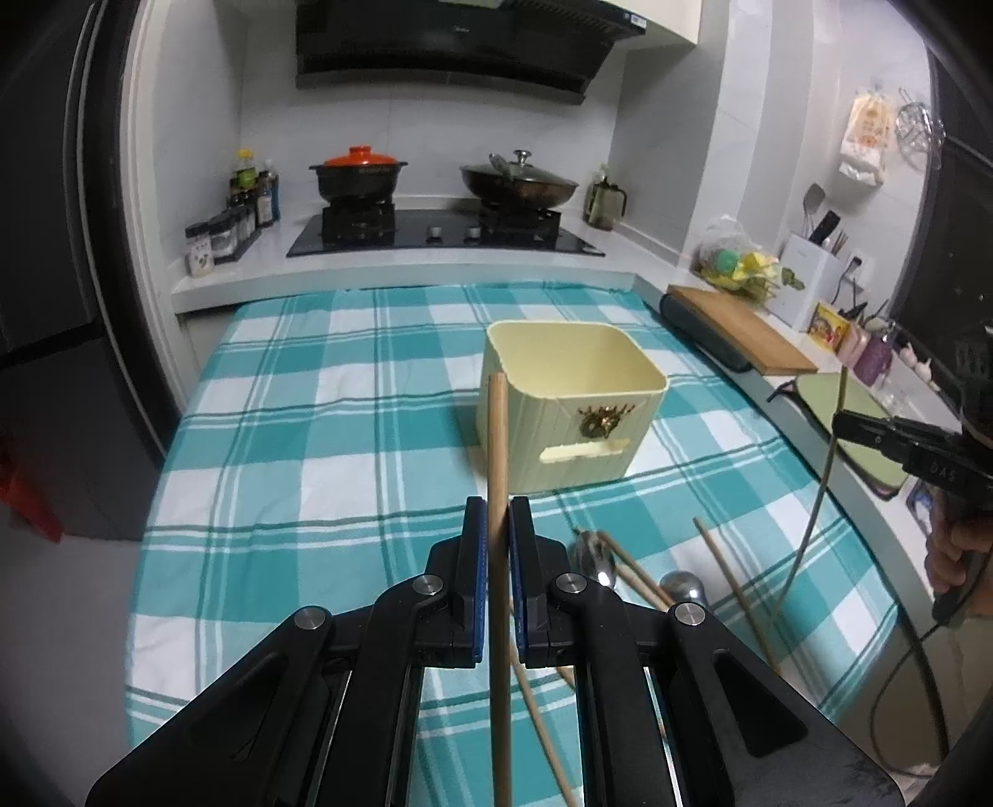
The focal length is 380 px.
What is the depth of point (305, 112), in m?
0.779
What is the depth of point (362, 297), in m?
0.656
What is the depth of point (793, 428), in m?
0.466
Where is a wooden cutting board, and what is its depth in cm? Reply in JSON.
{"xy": [742, 326], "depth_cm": 62.4}
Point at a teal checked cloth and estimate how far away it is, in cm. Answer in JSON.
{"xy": [323, 435], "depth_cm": 39.4}
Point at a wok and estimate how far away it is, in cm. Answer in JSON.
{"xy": [519, 180], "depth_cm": 77.4}
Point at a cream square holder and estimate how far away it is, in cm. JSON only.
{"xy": [575, 410], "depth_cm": 30.9}
